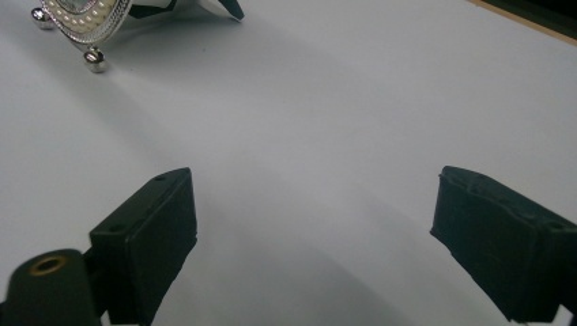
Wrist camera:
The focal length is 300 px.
Quick one: depth of pixel [355, 114] in meters? Roughly is fine. Just the number.
0.19
Need the farther of pixel [466, 177] and pixel [184, 106] from the camera.
pixel [184, 106]
Could you estimate how far pixel [504, 287] is from the camera in meters? Roughly is fine. Just the number.
0.07
